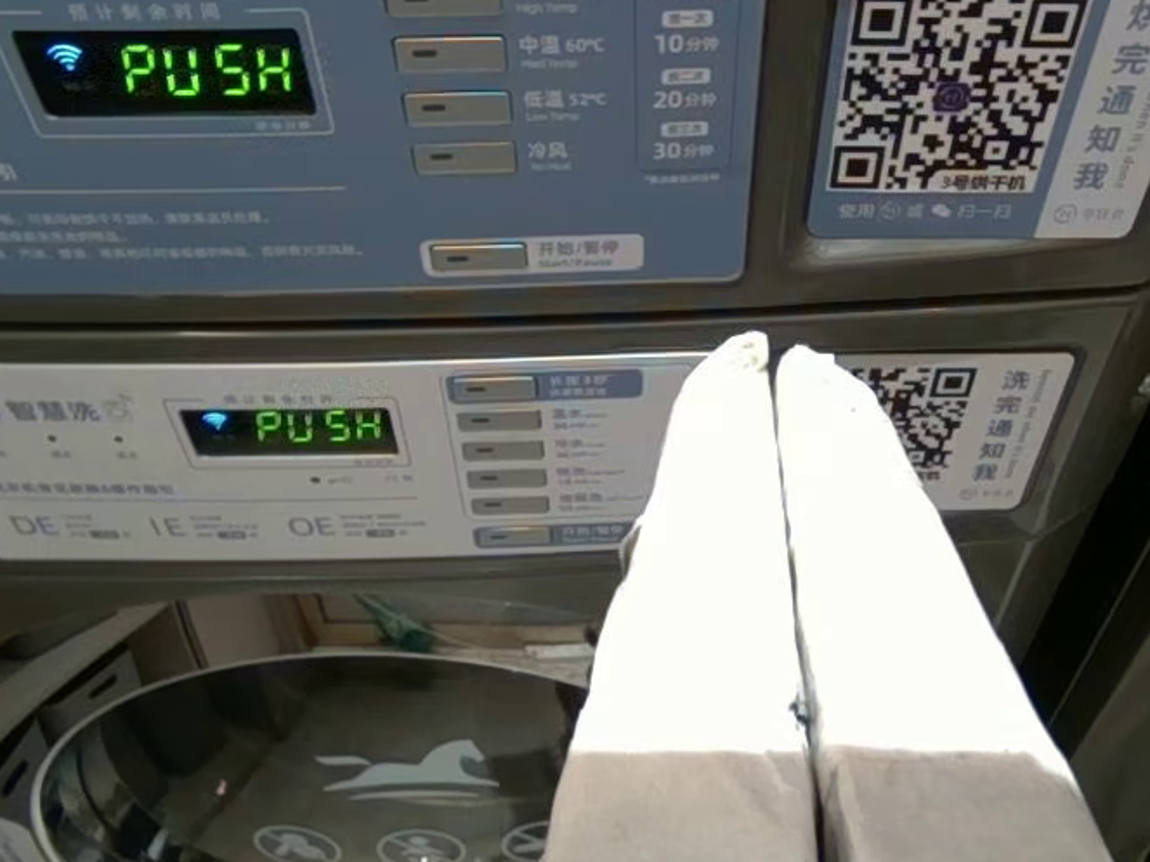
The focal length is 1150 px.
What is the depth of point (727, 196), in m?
0.320
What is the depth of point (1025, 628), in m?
0.557
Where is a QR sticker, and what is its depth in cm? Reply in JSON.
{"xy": [954, 52], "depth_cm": 29.9}
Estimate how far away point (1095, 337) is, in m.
0.386
